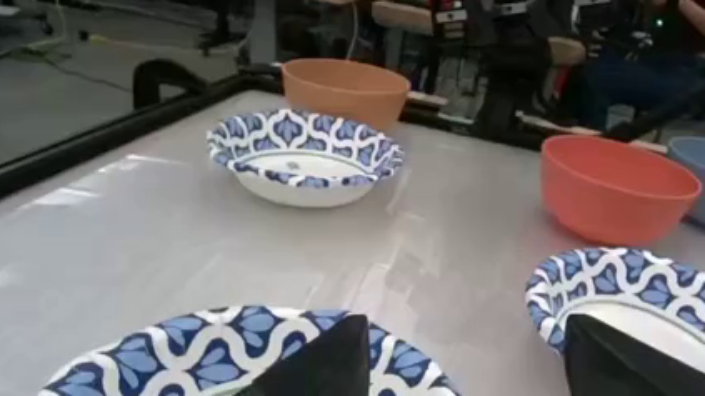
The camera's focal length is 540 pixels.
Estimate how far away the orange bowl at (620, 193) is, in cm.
51.1
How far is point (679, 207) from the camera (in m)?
0.510
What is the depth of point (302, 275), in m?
0.422
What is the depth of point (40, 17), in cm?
435.8
